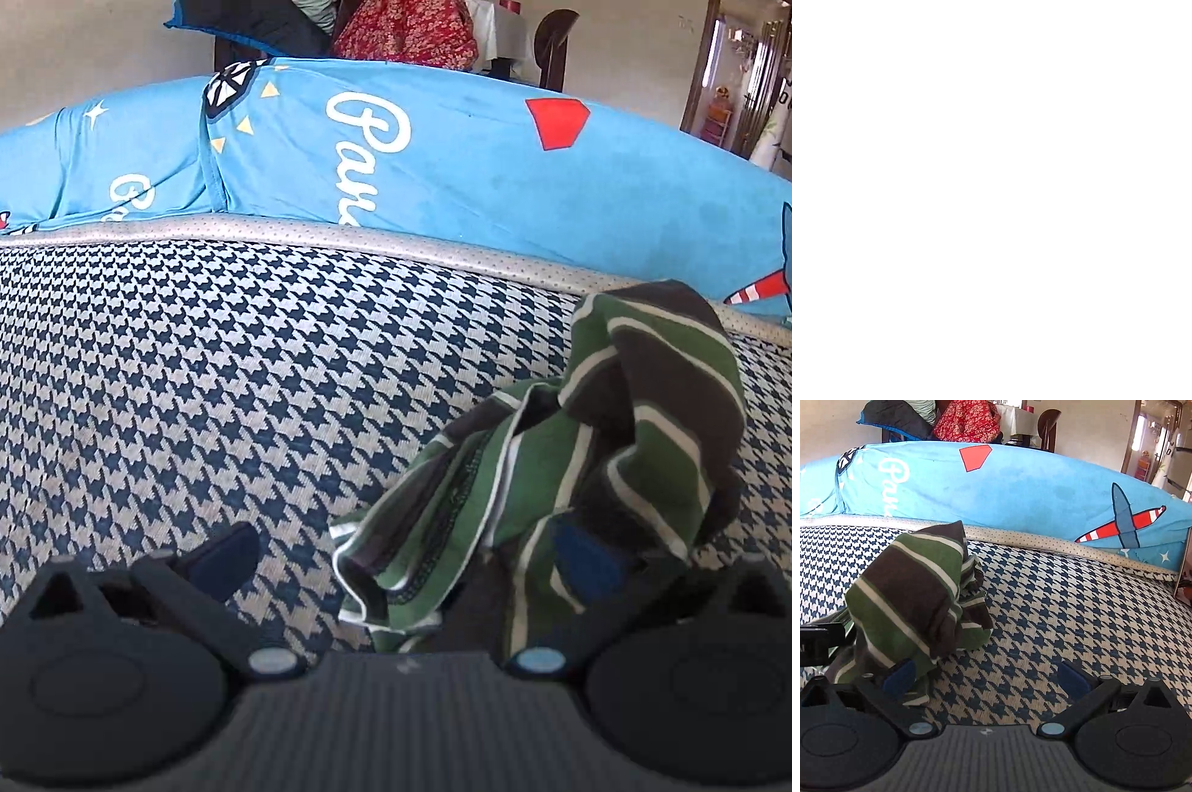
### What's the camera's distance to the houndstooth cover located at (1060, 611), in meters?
Roughly 0.284 metres.

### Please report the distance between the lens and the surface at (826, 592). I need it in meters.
0.282 metres from the camera.

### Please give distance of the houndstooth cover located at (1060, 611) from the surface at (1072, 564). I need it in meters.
Looks like 0.121 metres.

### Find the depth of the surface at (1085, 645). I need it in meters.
It's 0.249 metres away.

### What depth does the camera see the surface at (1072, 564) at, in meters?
That's 0.366 metres.

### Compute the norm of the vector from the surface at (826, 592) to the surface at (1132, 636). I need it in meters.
About 0.457 metres apart.

